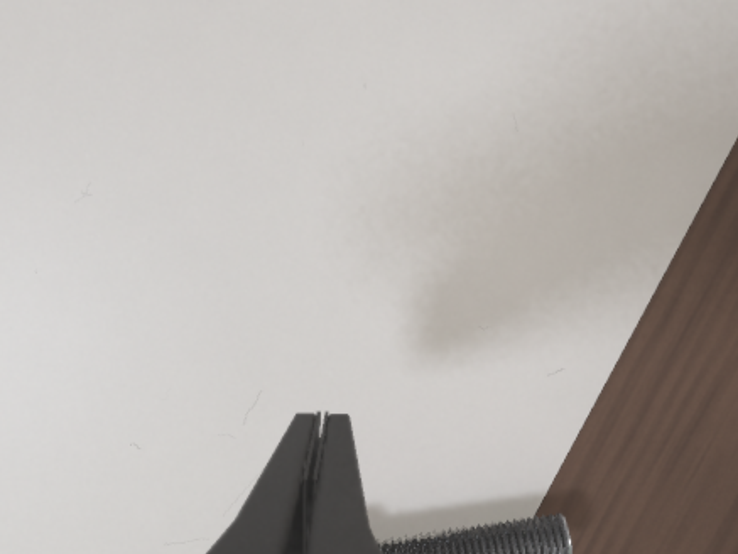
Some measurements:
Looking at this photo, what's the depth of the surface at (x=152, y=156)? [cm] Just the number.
19.6
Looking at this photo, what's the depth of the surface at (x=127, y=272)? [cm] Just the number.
20.2
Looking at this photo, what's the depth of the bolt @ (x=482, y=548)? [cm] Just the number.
20.3
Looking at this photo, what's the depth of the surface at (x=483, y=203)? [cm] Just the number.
20.1
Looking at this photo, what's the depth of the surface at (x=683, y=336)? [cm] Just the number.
20.8
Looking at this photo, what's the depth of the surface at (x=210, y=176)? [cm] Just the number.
19.7
